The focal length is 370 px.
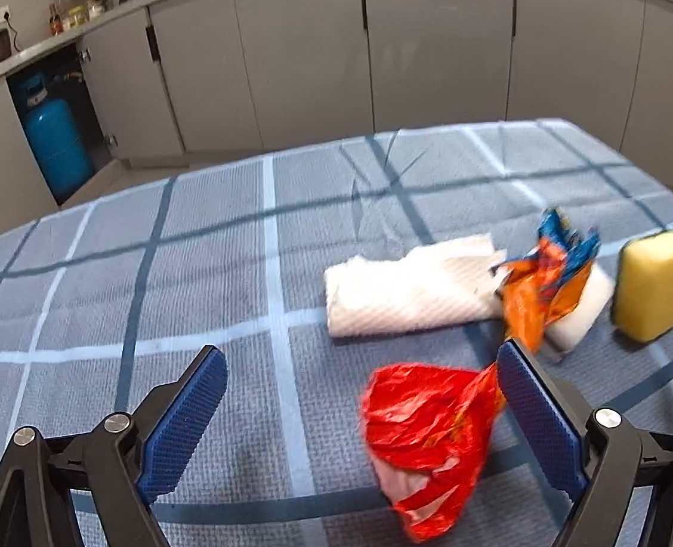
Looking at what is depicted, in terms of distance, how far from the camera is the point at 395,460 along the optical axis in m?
0.126

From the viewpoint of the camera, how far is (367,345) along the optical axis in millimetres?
192

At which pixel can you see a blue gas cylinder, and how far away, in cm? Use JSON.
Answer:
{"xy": [56, 141], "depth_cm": 121.3}

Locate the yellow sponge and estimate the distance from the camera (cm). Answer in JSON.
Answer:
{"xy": [658, 287], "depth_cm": 13.6}

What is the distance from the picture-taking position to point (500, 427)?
15.1 cm

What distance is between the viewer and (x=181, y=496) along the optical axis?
5.58 inches

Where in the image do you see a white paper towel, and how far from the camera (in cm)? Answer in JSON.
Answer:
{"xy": [411, 290], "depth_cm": 19.1}

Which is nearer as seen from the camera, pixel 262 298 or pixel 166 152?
pixel 262 298

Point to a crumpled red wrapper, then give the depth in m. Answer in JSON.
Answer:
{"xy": [429, 445], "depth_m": 0.127}

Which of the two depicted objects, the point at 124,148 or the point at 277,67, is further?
the point at 124,148

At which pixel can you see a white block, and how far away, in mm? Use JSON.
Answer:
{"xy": [584, 308], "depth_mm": 157}

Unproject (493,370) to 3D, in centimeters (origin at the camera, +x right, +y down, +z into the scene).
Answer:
(6.6, 4.2, 14.2)

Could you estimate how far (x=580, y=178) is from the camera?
281 millimetres

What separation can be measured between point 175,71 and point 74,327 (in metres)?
1.281

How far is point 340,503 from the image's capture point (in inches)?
5.31

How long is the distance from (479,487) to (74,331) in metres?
0.273

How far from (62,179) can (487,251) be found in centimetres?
178.8

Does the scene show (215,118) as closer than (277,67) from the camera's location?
No

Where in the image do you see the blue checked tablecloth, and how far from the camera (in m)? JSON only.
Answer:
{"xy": [220, 260], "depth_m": 0.252}

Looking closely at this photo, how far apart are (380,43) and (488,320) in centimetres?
101.1

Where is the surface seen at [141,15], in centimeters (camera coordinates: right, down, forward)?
(-75.1, -93.4, 97.4)

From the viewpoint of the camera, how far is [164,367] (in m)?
0.196

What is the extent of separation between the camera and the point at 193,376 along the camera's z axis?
0.315 feet
